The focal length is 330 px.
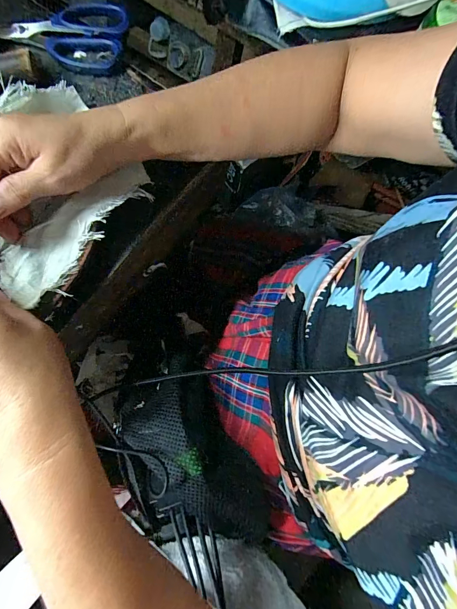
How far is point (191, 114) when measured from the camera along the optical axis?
9.68 inches

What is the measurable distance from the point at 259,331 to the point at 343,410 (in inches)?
4.95

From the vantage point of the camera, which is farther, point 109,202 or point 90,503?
point 109,202

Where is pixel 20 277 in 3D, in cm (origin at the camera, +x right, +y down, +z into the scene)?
(-16.1, -2.1, 22.8)

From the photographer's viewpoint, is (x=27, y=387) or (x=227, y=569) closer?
(x=27, y=387)

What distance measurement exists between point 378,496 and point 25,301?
10.29 inches

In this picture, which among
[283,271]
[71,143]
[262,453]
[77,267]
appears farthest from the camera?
[283,271]

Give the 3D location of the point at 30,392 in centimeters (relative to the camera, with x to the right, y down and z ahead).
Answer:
(-10.5, 4.6, 15.9)

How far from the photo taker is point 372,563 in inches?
8.03

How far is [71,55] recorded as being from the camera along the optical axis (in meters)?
0.311

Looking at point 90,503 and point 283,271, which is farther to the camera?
point 283,271

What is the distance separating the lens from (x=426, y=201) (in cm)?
24.9

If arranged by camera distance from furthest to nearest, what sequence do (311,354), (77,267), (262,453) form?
(262,453) → (311,354) → (77,267)

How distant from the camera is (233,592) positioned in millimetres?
310

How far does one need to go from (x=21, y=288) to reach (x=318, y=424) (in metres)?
0.242

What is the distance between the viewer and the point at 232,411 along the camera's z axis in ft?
1.166

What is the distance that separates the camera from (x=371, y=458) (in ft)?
0.708

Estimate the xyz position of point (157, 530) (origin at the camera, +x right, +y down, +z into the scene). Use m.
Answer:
(-0.074, 0.221, 0.320)

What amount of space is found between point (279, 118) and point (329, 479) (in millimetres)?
275

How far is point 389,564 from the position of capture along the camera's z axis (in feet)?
0.655

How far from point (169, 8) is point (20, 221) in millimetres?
837

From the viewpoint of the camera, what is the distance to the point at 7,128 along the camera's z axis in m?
0.189

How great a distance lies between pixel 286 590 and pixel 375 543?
19.8cm
